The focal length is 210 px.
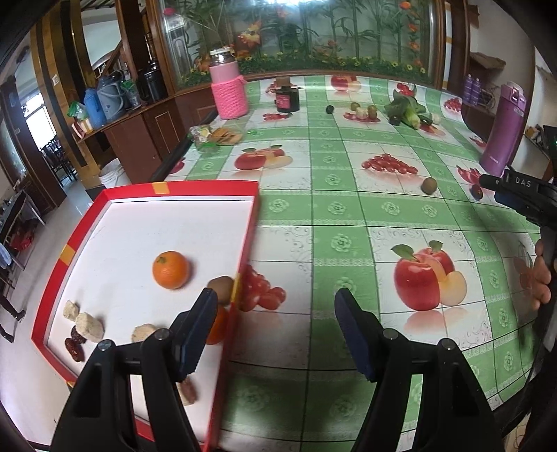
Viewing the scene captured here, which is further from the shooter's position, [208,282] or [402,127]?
[402,127]

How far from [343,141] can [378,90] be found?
0.352 metres

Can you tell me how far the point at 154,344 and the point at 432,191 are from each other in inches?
12.61

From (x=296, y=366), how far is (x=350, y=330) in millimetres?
79

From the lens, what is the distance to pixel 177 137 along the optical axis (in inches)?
51.05

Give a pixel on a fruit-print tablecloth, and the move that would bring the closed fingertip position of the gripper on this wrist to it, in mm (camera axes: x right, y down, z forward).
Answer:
[348, 195], offset (88, -83, 119)

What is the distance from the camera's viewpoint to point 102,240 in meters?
0.224

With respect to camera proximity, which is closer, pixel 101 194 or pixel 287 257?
pixel 287 257

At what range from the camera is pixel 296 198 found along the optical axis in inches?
10.00

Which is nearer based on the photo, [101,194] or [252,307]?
[252,307]

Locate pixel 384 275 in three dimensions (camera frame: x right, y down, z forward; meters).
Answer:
(0.099, 0.037, 0.176)

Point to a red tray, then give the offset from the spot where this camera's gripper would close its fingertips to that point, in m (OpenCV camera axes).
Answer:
[195, 188], offset (-0.100, -0.092, 0.117)

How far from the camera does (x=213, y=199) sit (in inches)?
9.96

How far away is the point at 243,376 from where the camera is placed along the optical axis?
0.447 ft

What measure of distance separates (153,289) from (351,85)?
670 millimetres

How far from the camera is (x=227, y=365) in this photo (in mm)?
138

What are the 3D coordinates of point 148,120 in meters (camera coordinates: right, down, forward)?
(-0.847, -0.758, 1.084)

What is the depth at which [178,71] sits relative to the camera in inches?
39.63

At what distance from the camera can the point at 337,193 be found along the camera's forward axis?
25.3 cm
